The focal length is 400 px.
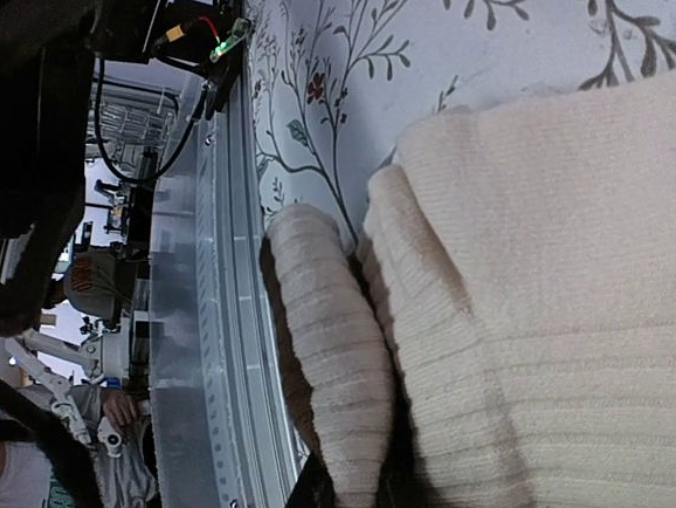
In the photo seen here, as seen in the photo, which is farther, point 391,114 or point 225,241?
point 225,241

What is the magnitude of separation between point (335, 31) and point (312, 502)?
6.80 inches

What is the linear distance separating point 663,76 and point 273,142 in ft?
0.591

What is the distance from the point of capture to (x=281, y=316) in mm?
95

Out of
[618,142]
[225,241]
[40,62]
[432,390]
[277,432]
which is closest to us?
[618,142]

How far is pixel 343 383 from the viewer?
0.264 ft

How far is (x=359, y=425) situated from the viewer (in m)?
0.076

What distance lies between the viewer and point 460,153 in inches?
2.71

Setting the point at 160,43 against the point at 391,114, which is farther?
the point at 160,43

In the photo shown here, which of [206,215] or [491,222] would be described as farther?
[206,215]

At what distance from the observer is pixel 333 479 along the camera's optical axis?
2.79 inches

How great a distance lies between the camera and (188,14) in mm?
305

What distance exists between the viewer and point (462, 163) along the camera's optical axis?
0.069 m

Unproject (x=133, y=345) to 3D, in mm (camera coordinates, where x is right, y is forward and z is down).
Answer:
(-372, 649, 165)

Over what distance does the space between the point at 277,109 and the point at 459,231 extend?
16.0 cm

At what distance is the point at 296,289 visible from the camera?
3.68 inches

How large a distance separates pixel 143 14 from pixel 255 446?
0.341m

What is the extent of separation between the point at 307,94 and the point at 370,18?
5.0cm

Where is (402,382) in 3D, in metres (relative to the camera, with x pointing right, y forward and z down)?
(0.014, 0.082, 0.027)

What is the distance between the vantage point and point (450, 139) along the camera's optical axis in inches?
2.76

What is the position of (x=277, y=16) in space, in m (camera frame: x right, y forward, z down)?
(-0.041, 0.233, -0.158)

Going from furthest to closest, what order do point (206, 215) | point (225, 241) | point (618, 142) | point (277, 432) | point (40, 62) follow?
point (206, 215), point (225, 241), point (277, 432), point (40, 62), point (618, 142)

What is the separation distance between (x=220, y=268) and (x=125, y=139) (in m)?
0.728
